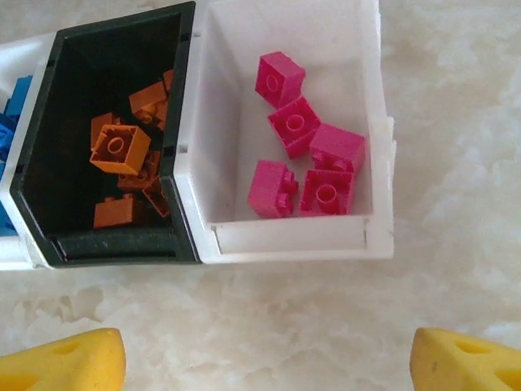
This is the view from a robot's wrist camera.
Question: Exchanging the orange-brown lego located at (121, 147) with the pink brick located at (296, 122), does the pink brick located at (296, 122) travel toward the image's left or right side?
Answer: left

Question: If this photo were flipped top to bottom, would the orange-brown lego located at (121, 147) appear to the left or right of the pink brick located at (296, 122)?
Answer: left

